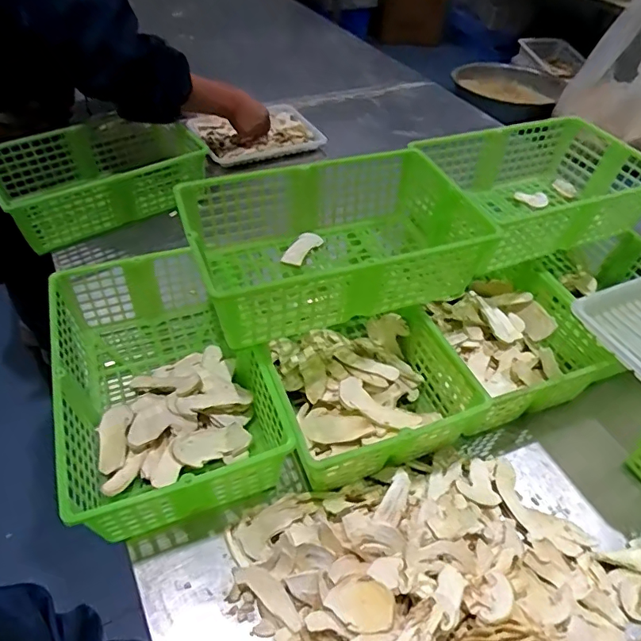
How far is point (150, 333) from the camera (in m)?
0.528
